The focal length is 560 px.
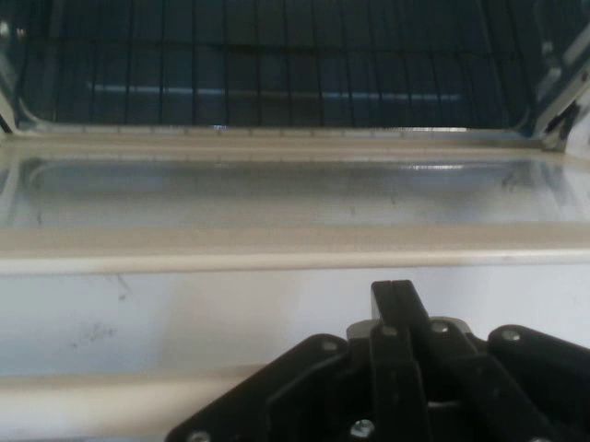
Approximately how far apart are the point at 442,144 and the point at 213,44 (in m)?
0.19

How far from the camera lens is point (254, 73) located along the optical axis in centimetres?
41.7

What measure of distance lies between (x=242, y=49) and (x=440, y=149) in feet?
0.55

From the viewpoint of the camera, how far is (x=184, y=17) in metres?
0.42

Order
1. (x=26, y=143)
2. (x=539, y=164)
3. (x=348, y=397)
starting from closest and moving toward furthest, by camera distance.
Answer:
(x=348, y=397)
(x=26, y=143)
(x=539, y=164)

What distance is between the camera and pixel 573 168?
45.6 centimetres

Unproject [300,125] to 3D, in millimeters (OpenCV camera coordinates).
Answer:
(4, -70, 410)

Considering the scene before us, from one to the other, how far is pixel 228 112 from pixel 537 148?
0.791 ft

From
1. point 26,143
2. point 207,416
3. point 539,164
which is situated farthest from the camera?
point 539,164

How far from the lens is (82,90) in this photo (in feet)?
1.31

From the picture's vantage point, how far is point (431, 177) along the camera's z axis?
1.461ft

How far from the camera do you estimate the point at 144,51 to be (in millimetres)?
413

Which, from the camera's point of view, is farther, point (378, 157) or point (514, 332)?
point (378, 157)

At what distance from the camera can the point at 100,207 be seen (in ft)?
1.30

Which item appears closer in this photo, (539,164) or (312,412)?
(312,412)

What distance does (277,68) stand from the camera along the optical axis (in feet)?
1.38

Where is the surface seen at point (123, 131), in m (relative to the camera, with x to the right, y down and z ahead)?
(-0.121, -0.063, 0.397)

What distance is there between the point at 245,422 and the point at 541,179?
413 mm

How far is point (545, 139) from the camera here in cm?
43.0

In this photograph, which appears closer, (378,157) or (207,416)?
(207,416)

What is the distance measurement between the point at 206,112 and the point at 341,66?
10.9cm

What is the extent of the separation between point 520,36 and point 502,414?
38.6 cm

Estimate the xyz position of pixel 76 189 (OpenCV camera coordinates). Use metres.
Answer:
(-0.154, -0.022, 0.396)
